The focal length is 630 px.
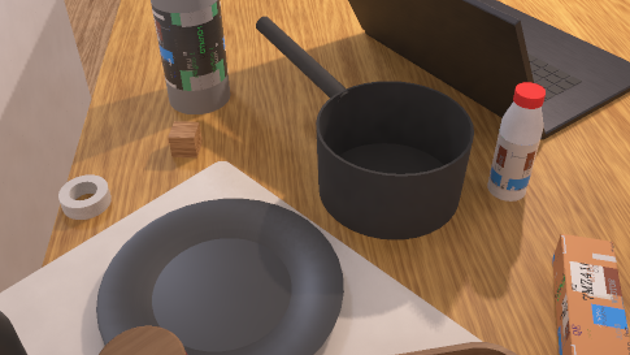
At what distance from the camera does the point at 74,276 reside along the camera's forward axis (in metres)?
0.657

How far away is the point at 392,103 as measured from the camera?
774 mm

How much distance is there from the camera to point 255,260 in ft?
2.187

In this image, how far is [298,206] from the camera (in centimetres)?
73.6

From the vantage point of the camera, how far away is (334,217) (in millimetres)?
719

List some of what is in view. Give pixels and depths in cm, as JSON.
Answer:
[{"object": "laptop", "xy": [476, 38], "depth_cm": 73.1}]

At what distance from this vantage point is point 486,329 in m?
0.612

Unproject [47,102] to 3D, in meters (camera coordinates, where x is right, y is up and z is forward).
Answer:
(-0.698, 0.196, 1.621)

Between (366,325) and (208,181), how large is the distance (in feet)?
0.886

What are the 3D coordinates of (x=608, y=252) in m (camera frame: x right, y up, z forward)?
(0.283, -0.072, 0.630)

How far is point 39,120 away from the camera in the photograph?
1557 mm

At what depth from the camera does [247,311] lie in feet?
2.033
